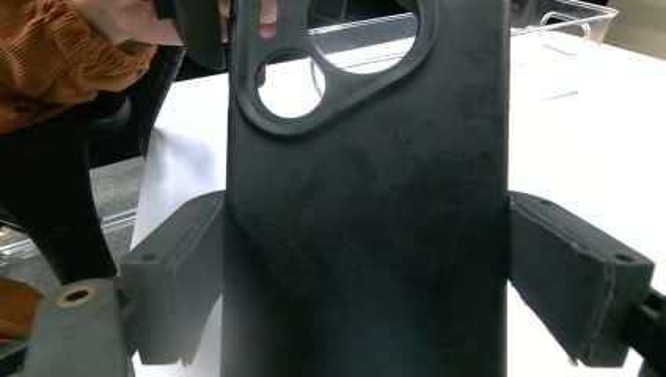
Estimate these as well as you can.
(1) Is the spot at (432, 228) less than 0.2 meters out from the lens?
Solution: yes
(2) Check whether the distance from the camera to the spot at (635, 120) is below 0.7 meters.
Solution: yes
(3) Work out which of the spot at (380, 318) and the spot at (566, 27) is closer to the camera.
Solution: the spot at (380, 318)
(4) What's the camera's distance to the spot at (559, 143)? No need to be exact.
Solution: about 0.27 meters
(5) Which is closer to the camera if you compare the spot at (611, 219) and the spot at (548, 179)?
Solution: the spot at (611, 219)
